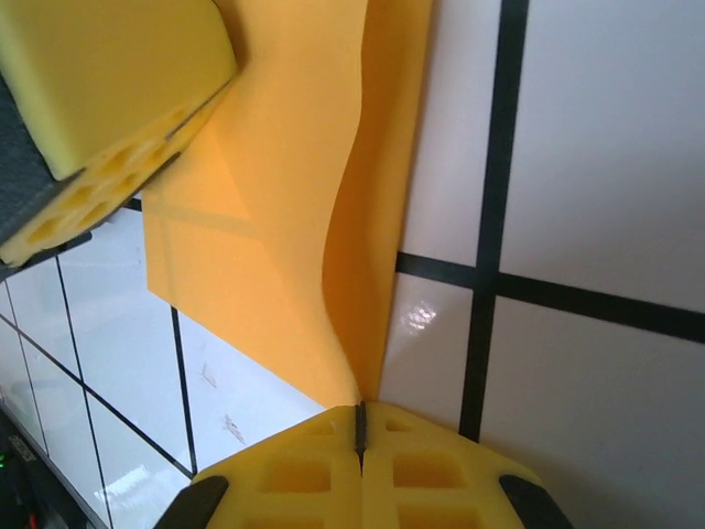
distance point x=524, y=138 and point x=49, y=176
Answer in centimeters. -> 7.3 centimeters
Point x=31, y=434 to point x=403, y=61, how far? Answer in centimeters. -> 39.7 centimeters
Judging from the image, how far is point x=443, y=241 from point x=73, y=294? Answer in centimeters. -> 18.9 centimeters
